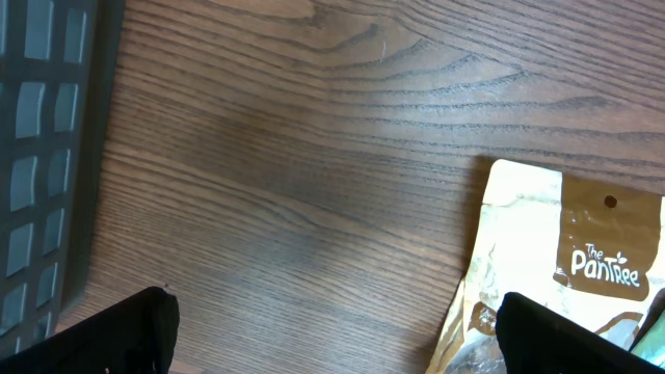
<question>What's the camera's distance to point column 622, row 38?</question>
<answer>around 20.0 cm</answer>
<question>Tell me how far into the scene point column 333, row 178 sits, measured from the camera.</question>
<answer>around 23.0 cm</answer>
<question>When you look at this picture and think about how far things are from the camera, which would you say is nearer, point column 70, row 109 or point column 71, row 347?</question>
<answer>point column 71, row 347</answer>
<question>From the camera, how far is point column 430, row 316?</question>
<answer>around 25.0 cm</answer>
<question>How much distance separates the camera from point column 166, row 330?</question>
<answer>around 9.5 cm</answer>
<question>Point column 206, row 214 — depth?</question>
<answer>around 24.2 cm</answer>
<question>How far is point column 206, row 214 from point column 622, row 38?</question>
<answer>around 28.9 cm</answer>
